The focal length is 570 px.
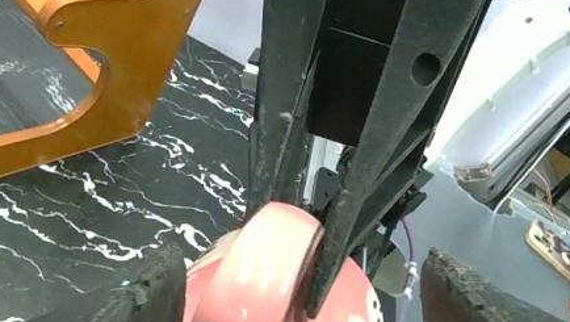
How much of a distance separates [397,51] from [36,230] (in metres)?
0.391

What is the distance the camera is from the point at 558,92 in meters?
0.791

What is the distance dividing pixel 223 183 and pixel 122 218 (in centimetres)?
13.1

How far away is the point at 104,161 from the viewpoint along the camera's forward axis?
1.819 feet

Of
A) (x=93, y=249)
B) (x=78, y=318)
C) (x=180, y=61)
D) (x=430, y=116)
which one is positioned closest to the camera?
(x=78, y=318)

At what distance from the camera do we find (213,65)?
77.1cm

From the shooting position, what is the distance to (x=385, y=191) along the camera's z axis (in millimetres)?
197

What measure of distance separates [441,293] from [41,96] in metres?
0.534

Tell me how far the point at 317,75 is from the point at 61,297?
1.044ft

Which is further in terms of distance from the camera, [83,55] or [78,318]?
[83,55]

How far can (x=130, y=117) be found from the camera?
567 millimetres

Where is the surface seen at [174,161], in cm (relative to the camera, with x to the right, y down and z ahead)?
(-11.5, 0.1, 60.1)

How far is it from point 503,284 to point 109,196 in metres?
0.515

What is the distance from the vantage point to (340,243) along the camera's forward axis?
0.547 feet

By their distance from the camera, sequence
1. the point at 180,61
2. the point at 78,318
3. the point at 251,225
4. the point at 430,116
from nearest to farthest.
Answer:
the point at 78,318 < the point at 251,225 < the point at 430,116 < the point at 180,61

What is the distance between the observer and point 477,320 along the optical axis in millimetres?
95

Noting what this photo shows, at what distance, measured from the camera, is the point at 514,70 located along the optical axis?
0.503 metres

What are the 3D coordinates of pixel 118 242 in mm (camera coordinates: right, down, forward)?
(-143, 71, 495)

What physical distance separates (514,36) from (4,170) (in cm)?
45.4

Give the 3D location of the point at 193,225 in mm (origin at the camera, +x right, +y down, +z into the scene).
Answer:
(-87, 62, 549)

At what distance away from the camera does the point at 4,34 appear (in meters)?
0.605

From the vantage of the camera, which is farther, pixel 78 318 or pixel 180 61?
pixel 180 61

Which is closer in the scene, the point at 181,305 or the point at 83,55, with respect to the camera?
the point at 181,305
